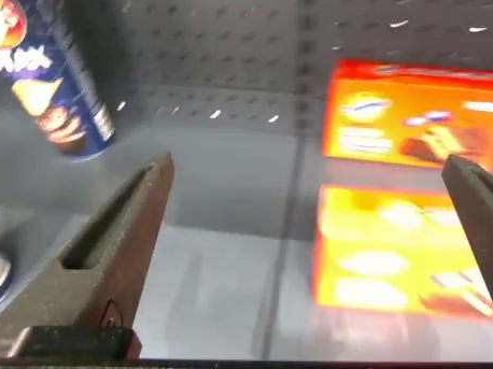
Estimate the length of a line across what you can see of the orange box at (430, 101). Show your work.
True span ≈ 10.5 cm
Edges: (425, 165), (433, 67)
Span in the image = √((433 − 425)² + (165 − 67)²) = 98 px
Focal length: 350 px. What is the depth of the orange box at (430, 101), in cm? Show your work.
Distance = focal length × true span ÷ span in the image = 350 × 10.5 ÷ 98 = 37.5 cm
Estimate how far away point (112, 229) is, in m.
0.084
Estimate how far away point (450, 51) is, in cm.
33.9
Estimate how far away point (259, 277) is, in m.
0.308
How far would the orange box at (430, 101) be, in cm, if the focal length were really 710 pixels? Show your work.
Distance = focal length × true span ÷ span in the image = 710 × 10.5 ÷ 98 = 76.1 cm
